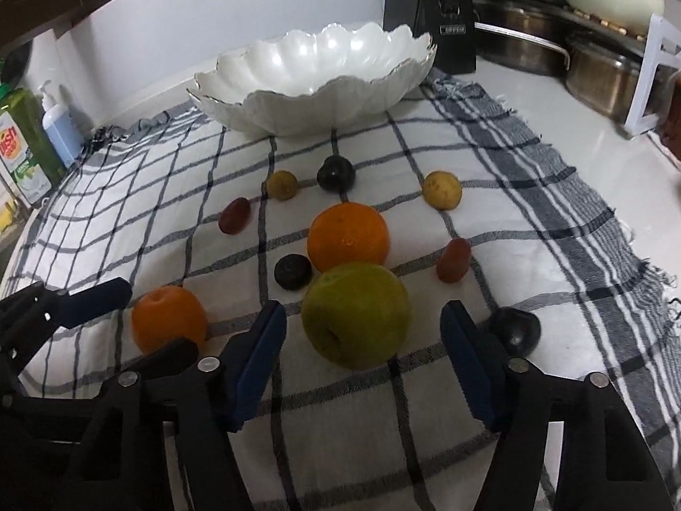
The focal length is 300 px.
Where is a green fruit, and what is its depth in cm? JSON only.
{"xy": [357, 307], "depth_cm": 11.2}
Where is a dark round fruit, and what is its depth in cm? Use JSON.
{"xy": [292, 272], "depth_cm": 16.5}
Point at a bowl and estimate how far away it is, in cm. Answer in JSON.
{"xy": [303, 83], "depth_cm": 37.5}
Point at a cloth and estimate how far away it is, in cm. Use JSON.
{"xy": [389, 441], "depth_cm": 10.8}
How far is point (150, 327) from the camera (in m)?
0.12
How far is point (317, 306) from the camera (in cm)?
11.7
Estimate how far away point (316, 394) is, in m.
0.13
